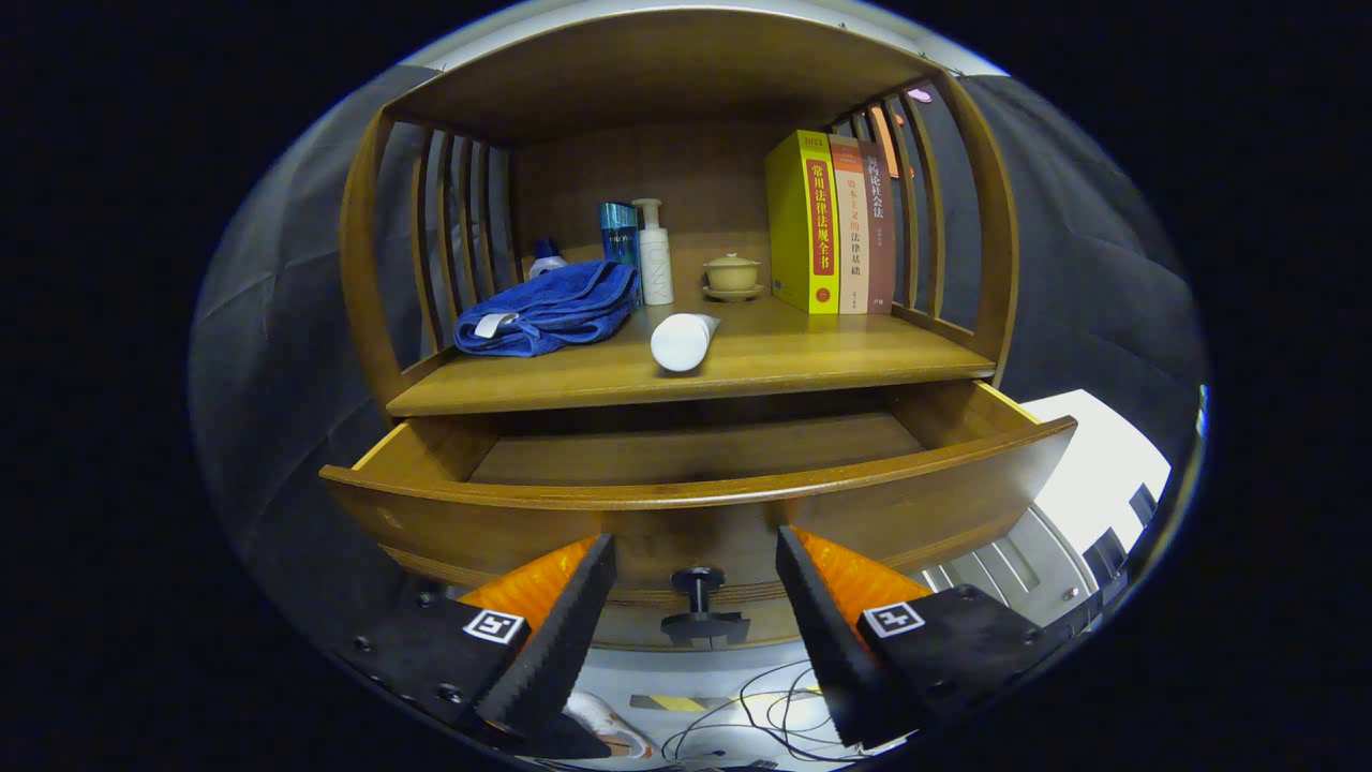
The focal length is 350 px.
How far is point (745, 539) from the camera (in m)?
0.146
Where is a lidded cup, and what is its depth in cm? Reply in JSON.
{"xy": [731, 272], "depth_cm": 43.5}
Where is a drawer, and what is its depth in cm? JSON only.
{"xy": [698, 504], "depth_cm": 13.4}
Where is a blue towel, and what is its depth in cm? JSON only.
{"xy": [547, 308], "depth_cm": 30.1}
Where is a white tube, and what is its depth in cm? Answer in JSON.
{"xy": [681, 340], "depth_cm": 22.3}
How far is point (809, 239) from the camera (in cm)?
33.9
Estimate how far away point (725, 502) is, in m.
0.134
